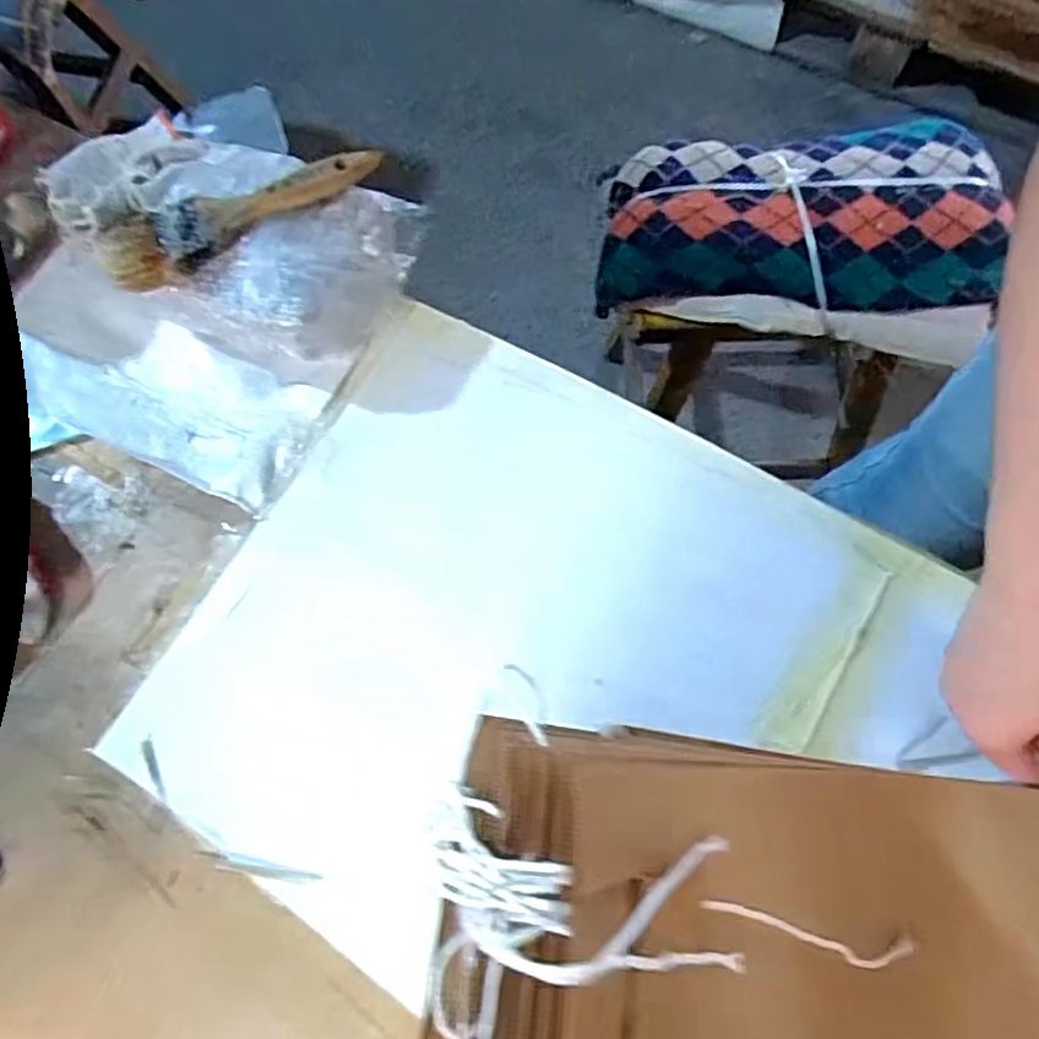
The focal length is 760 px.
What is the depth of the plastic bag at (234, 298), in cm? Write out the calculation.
Opposite edges: (40, 183), (423, 224)
Physical span across the view ~ 26.1 cm
Span in pixels = sqrt((423 - 40)**2 + (224 - 183)**2) = 385 px
Depth = focal length * physical span / span in pixels = 760 * 26.1 / 385 = 51.5 cm
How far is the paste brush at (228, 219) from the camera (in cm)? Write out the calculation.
Opposite edges: (96, 245), (381, 164)
Physical span across the view ~ 18.4 cm
Span in pixels = sqrt((381 - 96)**2 + (245 - 164)**2) = 296 px
Depth = focal length * physical span / span in pixels = 760 * 18.4 / 296 = 47.2 cm
